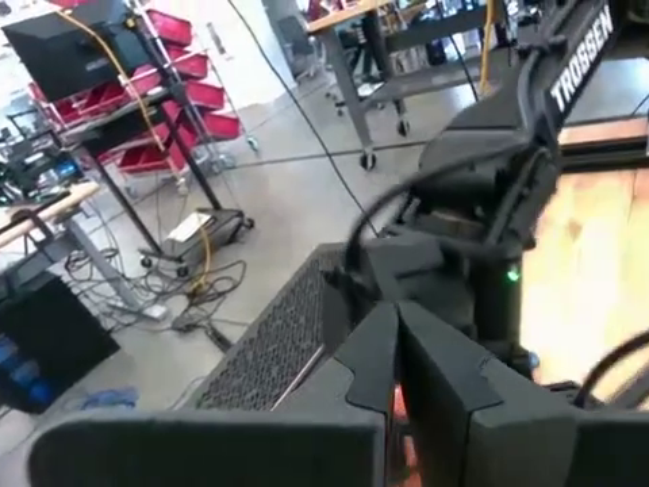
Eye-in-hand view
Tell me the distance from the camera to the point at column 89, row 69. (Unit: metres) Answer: 2.44 meters
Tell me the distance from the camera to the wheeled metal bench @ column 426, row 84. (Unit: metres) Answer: 2.91 meters
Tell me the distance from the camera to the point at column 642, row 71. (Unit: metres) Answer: 2.74 meters
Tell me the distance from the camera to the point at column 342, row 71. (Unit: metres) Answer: 2.92 meters
